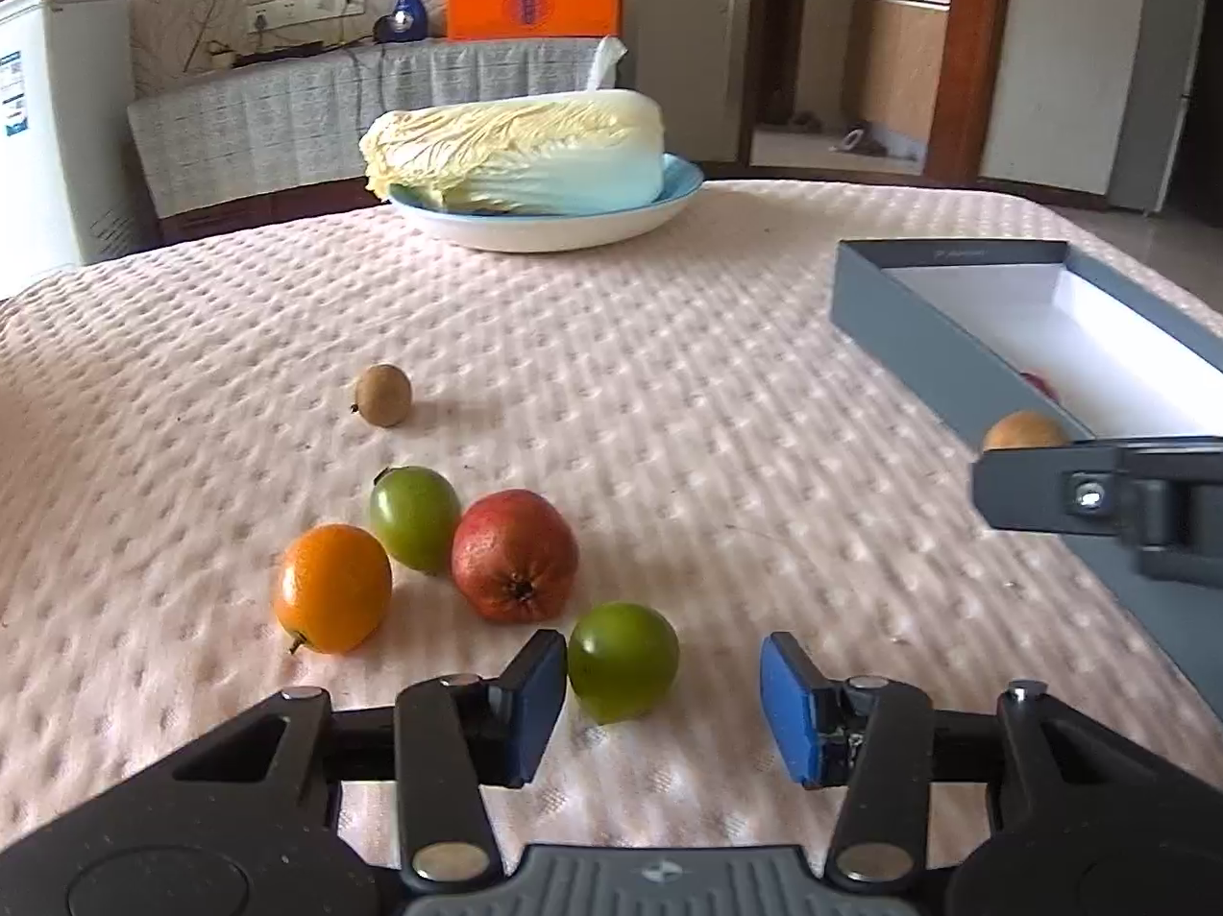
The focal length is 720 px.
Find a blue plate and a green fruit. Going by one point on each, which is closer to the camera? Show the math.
Blue plate: pixel (571, 229), depth: about 37.4 cm
Green fruit: pixel (624, 673), depth: about 15.6 cm
Compare the depths: 15.6 < 37.4
Answer: green fruit
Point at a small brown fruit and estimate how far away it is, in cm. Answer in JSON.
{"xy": [383, 394], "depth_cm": 24.8}
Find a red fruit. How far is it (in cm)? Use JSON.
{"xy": [514, 553], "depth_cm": 17.5}
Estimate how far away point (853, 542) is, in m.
0.221
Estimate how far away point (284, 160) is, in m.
1.420
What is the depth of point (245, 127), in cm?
133.7
